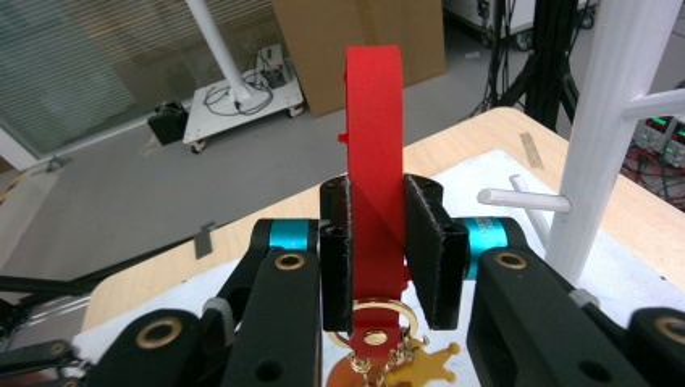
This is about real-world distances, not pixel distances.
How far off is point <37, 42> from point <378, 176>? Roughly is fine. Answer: ~8 feet.
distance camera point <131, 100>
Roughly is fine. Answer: ~7 feet.
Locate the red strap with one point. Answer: <372, 153>
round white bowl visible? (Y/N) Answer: N.
